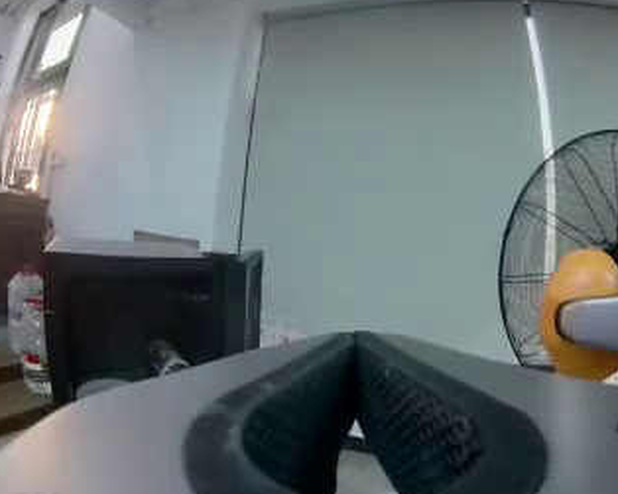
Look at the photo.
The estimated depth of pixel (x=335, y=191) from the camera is 1.75 metres.
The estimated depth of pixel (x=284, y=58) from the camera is 1.85 metres.
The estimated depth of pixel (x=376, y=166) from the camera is 1.65 metres.
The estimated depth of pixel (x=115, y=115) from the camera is 2.25 metres.
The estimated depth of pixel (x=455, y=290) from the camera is 1.52 metres.
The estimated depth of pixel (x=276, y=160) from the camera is 1.90 metres.
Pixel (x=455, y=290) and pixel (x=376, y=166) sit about 0.84 metres from each other.
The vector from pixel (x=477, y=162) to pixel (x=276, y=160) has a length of 1.24 metres.
